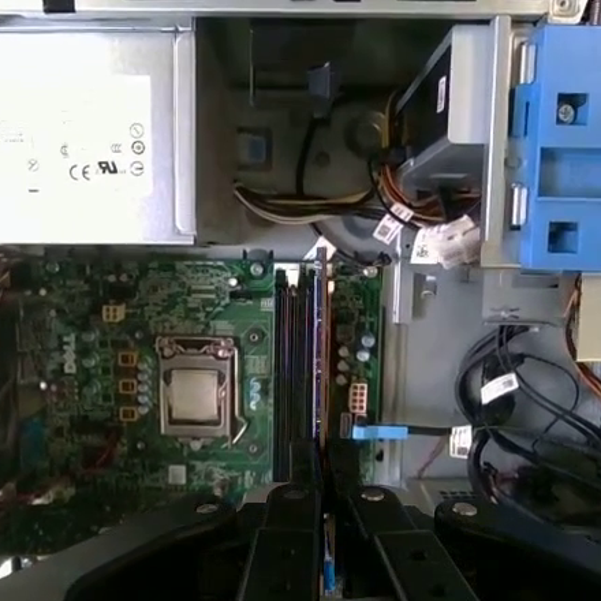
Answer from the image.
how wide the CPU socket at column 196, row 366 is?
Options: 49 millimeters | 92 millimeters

49 millimeters

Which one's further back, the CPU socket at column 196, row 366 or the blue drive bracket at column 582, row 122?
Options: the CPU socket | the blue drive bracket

the CPU socket

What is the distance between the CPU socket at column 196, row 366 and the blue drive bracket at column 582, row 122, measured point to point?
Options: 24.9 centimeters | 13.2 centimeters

24.9 centimeters

